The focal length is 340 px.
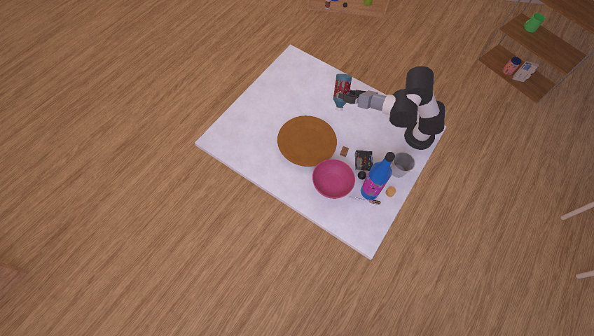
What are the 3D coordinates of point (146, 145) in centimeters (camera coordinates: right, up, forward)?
(-105.2, 15.5, 238.9)

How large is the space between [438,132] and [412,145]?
137 millimetres

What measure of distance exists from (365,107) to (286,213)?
1094 mm

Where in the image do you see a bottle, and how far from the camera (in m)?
[377, 177], 1.217 m

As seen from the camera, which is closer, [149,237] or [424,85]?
[424,85]

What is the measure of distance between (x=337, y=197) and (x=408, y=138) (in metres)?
0.444

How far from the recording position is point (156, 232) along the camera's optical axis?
2115 millimetres

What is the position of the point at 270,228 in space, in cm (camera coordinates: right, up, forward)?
(-17.0, -38.3, 215.6)

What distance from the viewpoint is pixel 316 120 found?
1.533 meters

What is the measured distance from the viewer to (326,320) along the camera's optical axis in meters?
1.927

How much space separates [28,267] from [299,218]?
161.5cm

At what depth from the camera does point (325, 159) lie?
144.3cm

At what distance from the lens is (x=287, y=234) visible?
2142 millimetres

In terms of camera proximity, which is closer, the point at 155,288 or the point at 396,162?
the point at 396,162

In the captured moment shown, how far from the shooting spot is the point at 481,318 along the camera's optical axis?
6.455 feet

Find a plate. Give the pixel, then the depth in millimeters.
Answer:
[307,141], 1496 millimeters

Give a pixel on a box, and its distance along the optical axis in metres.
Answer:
[363, 160], 1.436 metres

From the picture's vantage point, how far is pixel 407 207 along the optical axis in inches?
89.04

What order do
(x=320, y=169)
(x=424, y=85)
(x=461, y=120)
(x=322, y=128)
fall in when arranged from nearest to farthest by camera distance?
(x=424, y=85), (x=320, y=169), (x=322, y=128), (x=461, y=120)

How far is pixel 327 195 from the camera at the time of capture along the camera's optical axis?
136.5cm
